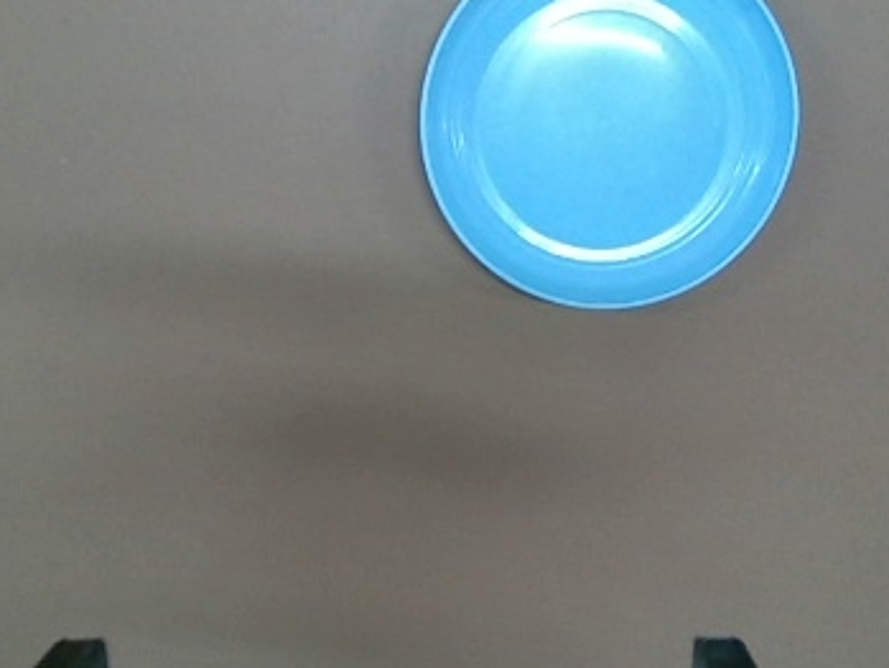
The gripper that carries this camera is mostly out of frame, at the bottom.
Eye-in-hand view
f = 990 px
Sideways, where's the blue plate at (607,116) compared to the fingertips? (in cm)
Right by 8.5 cm.
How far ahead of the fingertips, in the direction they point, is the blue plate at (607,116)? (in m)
0.376 m.
